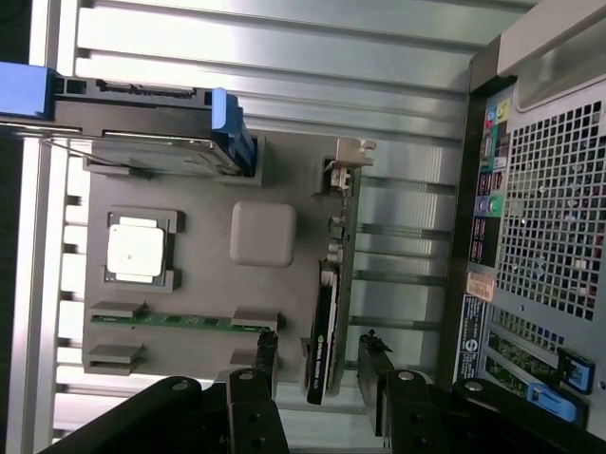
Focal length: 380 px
Q: What's the z-distance of the gpu at <331, 293> from the camera?
A: 0.237 metres
B: 0.156 metres
A: A
Q: What distance separates point <402, 99> from the camera?
A: 0.316 metres
B: 0.875 metres
C: 0.526 metres
A: A
Q: Say the depth of point <180, 304>.
A: 0.307 metres
B: 0.151 metres
A: A
Q: Which is more close to camera, point <140, 413> or point <256, 105>?
A: point <140, 413>
B: point <256, 105>
A: A
Q: Estimate the real-world distance between point <402, 99> and the gpu at <331, 293>.
A: 0.057 metres
B: 0.102 metres
C: 0.182 metres
D: 0.032 metres
A: C
Q: what is distance of point <125, 353> to the camera
A: 0.132 metres
B: 0.288 metres
C: 1.383 metres
D: 0.631 metres
A: B
Q: Give me the range from the camera to point <498, 214>.
A: 0.123 metres
B: 0.270 metres
A: B
Q: Please determine how far apart point <125, 353> and point <27, 424> are.
A: 0.077 metres
B: 0.121 metres
A: B
